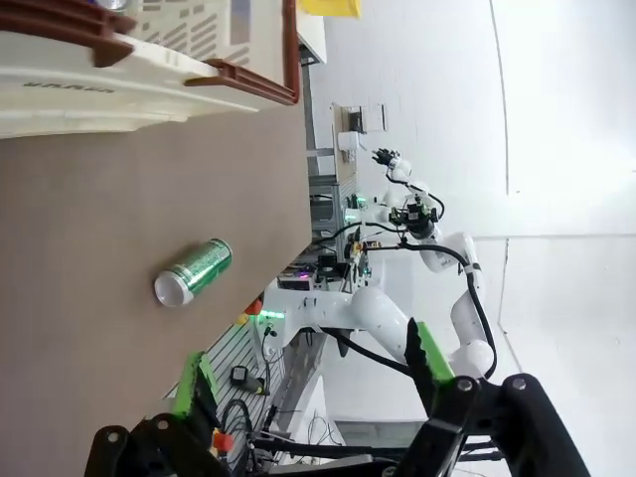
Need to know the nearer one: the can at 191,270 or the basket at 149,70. the basket
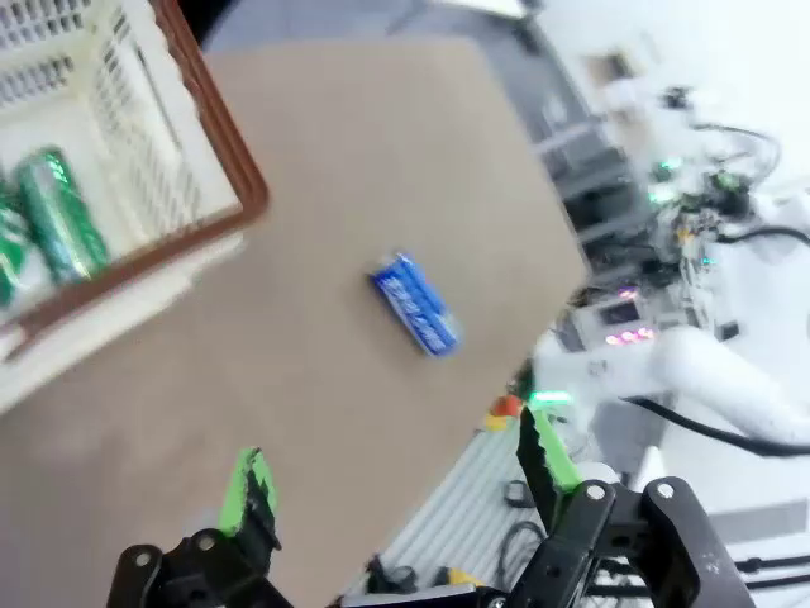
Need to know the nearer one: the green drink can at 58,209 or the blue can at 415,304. the green drink can
